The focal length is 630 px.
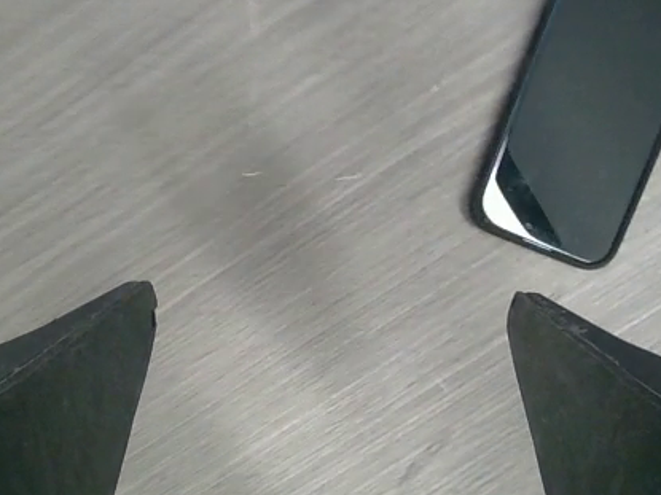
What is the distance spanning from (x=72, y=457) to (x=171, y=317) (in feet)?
0.69

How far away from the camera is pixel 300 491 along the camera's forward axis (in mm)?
322

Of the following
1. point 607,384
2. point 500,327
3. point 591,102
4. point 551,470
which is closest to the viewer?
point 607,384

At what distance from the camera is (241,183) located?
0.31 m

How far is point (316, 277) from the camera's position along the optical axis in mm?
311

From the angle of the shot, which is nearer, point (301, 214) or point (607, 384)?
point (607, 384)

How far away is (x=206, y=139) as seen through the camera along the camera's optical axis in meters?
0.30

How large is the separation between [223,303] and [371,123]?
0.12 meters

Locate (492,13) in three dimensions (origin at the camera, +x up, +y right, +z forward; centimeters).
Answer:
(11.3, 7.8, 29.6)

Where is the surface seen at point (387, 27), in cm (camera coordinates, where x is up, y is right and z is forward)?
(10.6, 2.8, 29.7)

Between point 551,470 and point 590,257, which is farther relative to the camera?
point 590,257

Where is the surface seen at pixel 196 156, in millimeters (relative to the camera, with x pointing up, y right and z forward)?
(45, -66, 306)

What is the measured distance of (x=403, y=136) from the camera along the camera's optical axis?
30.3cm

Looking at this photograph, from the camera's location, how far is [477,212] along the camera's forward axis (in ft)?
0.98

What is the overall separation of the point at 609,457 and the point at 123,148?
26.9 centimetres

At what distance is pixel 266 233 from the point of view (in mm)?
309

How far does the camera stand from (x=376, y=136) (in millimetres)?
303

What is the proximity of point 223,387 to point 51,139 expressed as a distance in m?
0.15

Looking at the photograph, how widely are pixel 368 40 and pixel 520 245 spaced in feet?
0.41

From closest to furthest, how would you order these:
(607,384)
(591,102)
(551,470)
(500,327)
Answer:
(607,384) < (551,470) < (591,102) < (500,327)

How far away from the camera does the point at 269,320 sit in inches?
12.34

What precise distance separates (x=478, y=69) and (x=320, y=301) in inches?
5.41

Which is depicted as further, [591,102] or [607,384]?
[591,102]
